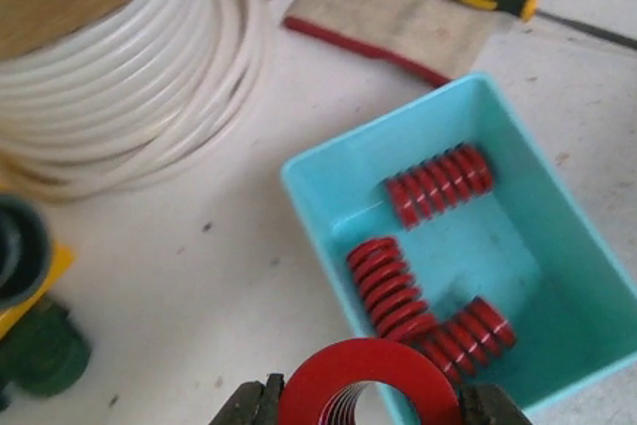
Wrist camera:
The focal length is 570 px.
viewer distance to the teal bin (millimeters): 306
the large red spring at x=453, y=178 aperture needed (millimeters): 27
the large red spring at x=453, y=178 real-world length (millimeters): 54
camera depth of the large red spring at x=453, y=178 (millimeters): 297
